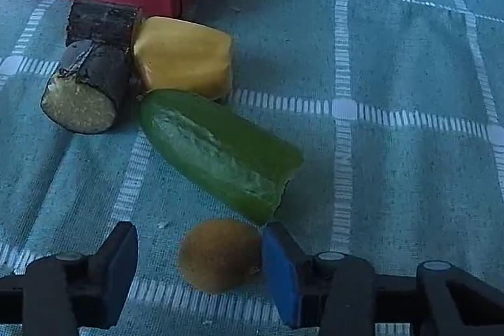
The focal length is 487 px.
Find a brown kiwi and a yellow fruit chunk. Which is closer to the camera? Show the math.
Brown kiwi: pixel (220, 255), depth ≈ 16.3 cm
Yellow fruit chunk: pixel (184, 57), depth ≈ 22.6 cm
Comparison: 16.3 < 22.6
Answer: brown kiwi
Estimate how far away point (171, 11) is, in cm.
26.1
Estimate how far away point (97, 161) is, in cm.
21.4
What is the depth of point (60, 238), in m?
0.187
